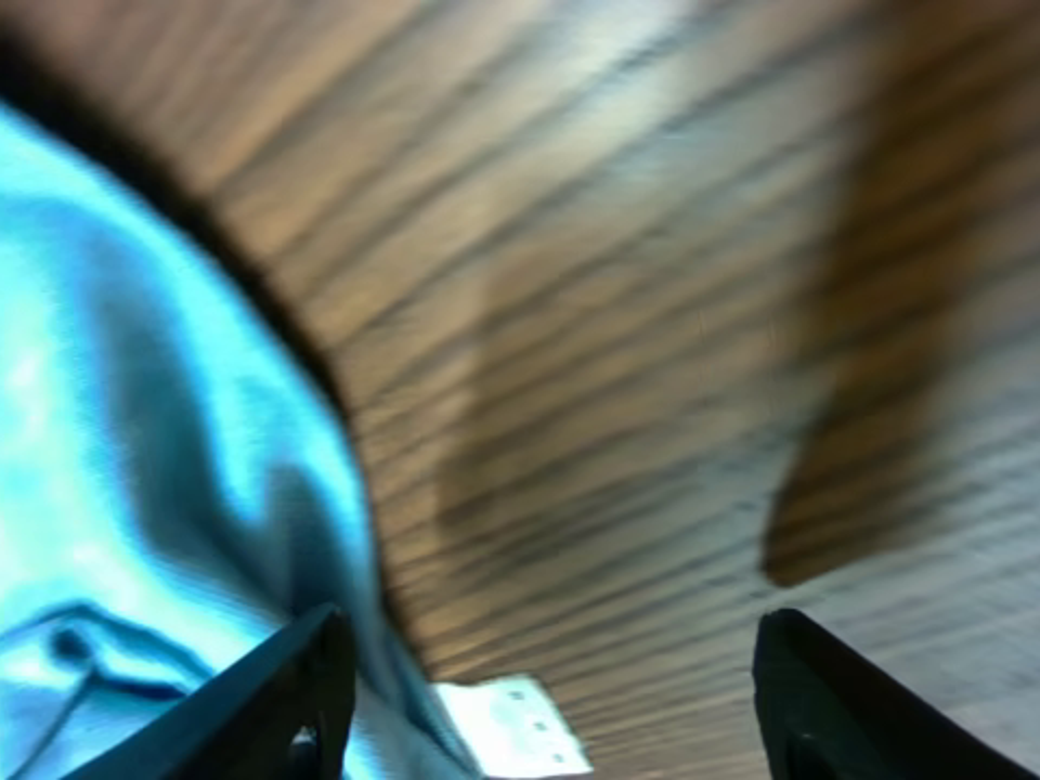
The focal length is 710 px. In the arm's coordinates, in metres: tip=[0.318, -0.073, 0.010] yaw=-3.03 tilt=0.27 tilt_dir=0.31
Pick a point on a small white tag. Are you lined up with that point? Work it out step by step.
Small white tag: pixel (523, 744)
Going straight down, the gripper lands at: (584, 553)
Error right in the picture ≈ -0.011 m
Error up in the picture ≈ -0.051 m
Picture right, in the arm's axes = (cos(yaw), sin(yaw)) = (cos(-3.03), sin(-3.03)) = (-0.994, -0.111)
Picture up, in the arm's axes = (-sin(yaw), cos(yaw)) = (0.111, -0.994)
Move = error right × picture right + error up × picture up = -0.011 × (-0.994, -0.111) + (-0.051) × (0.111, -0.994) = (0.005, 0.052) m
New position = tip + move = (0.318, -0.073) + (0.005, 0.052) = (0.323, -0.021) m
Distance to move = √(0.005² + 0.052²) = 0.052 m
Lined up (within 0.02 m)? 0.052 ≥ 0.02, so no
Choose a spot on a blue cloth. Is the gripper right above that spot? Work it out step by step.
Blue cloth: pixel (118, 516)
Going straight down, the gripper lands at: (584, 553)
Error right in the picture ≈ -0.058 m
Error up in the picture ≈ 0.017 m
Picture right, in the arm's axes = (cos(yaw), sin(yaw)) = (cos(-3.03), sin(-3.03)) = (-0.994, -0.111)
Picture up, in the arm's axes = (-sin(yaw), cos(yaw)) = (0.111, -0.994)
Move = error right × picture right + error up × picture up = -0.058 × (-0.994, -0.111) + 0.017 × (0.111, -0.994) = (0.060, -0.010) m
New position = tip + move = (0.318, -0.073) + (0.060, -0.010) = (0.378, -0.083) m
Distance to move = √(0.060² + (-0.010)²) = 0.061 m
Lined up (within 0.02 m)? 0.061 ≥ 0.02, so no
